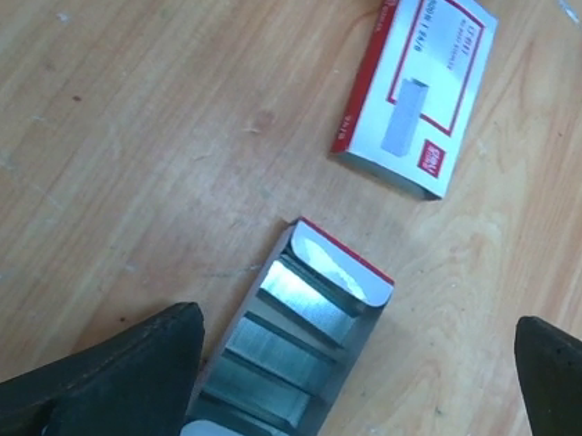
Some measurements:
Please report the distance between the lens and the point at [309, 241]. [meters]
0.159 m.

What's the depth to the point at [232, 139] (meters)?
0.163 m.

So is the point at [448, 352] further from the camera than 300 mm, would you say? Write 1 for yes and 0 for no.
0

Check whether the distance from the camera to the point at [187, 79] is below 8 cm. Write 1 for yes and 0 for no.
0

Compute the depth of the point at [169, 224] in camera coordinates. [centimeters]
15.6 cm.

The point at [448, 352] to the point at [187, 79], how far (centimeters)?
12.5 cm.

